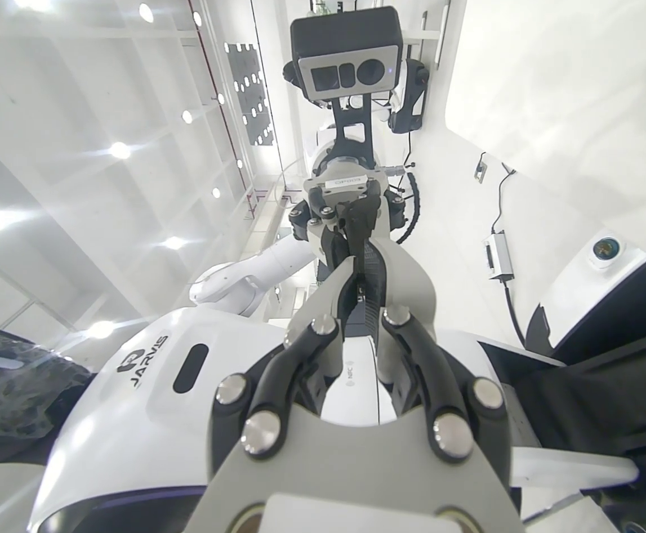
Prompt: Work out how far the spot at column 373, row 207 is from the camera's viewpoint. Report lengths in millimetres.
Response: 149mm

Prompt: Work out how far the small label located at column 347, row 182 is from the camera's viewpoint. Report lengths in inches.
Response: 7.8in

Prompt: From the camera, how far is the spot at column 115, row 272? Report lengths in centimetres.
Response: 448.5cm

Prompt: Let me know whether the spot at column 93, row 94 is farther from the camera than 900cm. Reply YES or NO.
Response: NO

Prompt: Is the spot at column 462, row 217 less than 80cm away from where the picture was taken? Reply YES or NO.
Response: NO

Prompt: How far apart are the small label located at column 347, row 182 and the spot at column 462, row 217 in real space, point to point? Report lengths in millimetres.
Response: 1930mm

